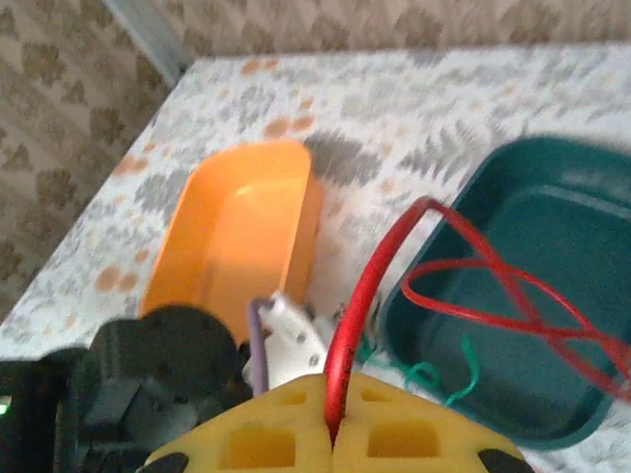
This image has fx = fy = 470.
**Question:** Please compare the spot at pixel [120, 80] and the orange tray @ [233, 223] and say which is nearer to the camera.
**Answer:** the orange tray @ [233, 223]

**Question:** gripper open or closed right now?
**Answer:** Closed, jaws together

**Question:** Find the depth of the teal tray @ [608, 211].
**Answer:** around 39.9 cm

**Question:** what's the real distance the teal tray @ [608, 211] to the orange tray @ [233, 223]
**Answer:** around 39.9 cm

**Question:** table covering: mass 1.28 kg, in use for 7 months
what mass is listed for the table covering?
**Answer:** The table covering's mass is listed as 1.28 kg.

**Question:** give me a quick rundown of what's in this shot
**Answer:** Yellow gripper jaws with a red cable between them, over a floral-patterned surface with an orange tray, a dark teal tray, and some black, white and green items near the jaws.

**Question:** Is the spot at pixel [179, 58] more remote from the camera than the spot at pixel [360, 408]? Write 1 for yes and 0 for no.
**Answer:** 1

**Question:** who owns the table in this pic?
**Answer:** Can't tell who owns the table from the photo.

